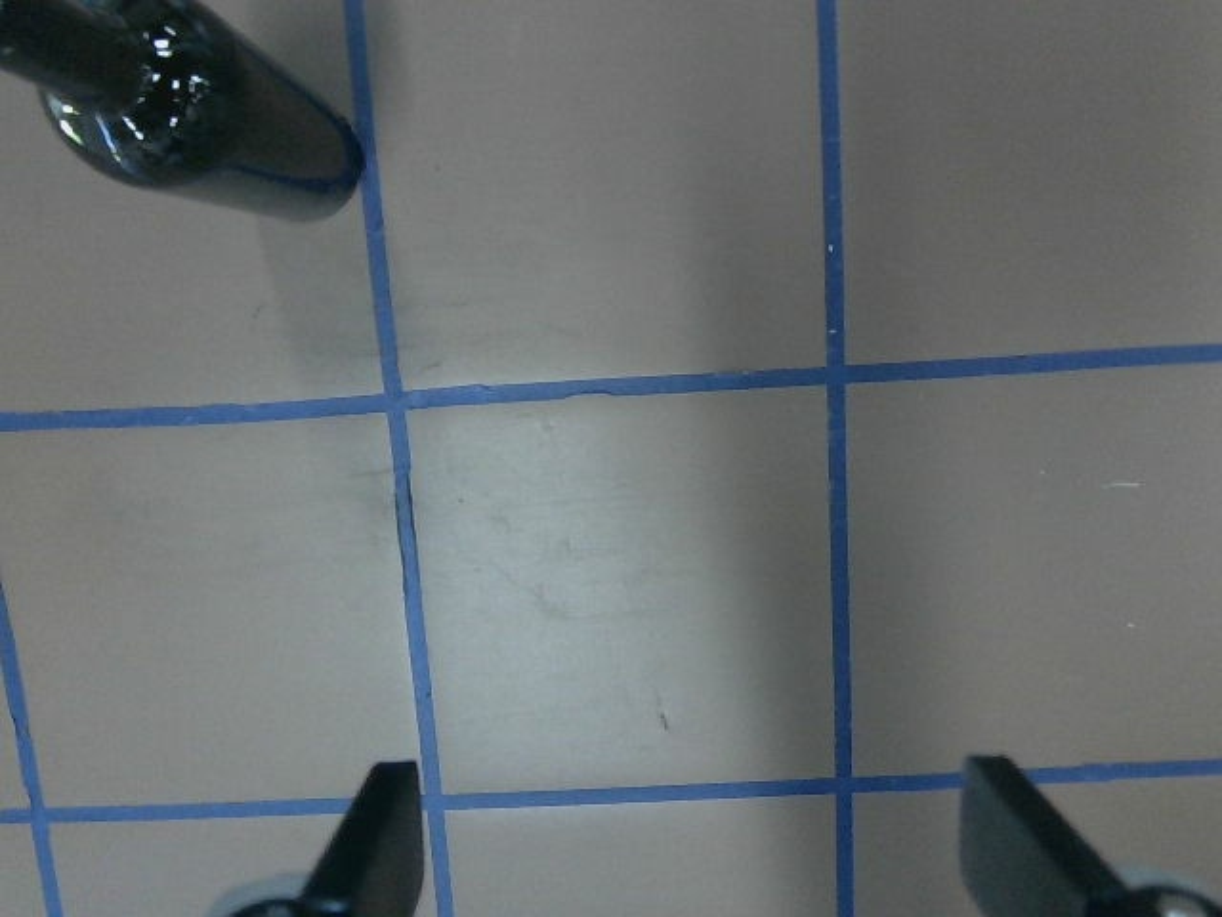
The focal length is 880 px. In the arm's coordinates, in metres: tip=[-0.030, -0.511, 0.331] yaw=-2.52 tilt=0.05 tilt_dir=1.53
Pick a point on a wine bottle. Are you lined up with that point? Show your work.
Wine bottle: at (159, 94)
Going straight down, the gripper lands at: (657, 478)
Offset right in the image ≈ -0.175 m
Offset up in the image ≈ 0.164 m
Image right, in the arm's axes = (cos(yaw), sin(yaw)) = (cos(-2.52), sin(-2.52)) = (-0.813, -0.582)
Image up, in the arm's axes = (-sin(yaw), cos(yaw)) = (0.582, -0.813)
Move = offset right × image right + offset up × image up = -0.175 × (-0.813, -0.582) + 0.164 × (0.582, -0.813) = (0.238, -0.031) m
Goal = tip + move = (-0.030, -0.511) + (0.238, -0.031) = (0.208, -0.542) m
Length of the move = √(0.238² + (-0.031)²) = 0.240 m
Lined up (within 0.02 m)? 0.240 ≥ 0.02, so no
